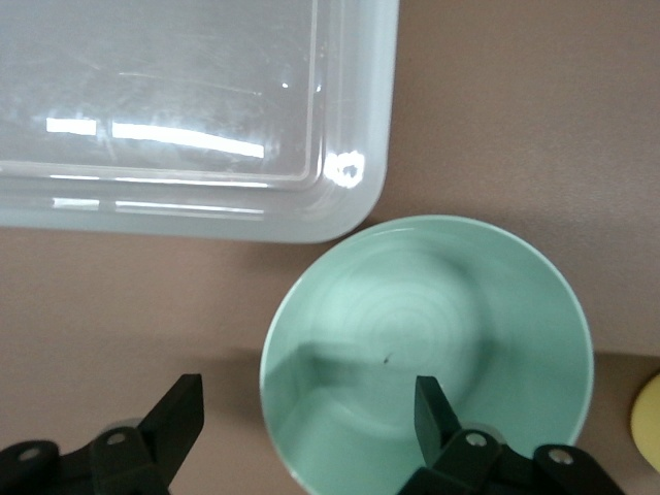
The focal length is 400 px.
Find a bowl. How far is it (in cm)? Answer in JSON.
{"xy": [432, 309], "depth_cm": 18.5}
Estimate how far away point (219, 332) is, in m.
0.183
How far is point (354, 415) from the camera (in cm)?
18.9
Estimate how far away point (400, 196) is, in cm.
17.9
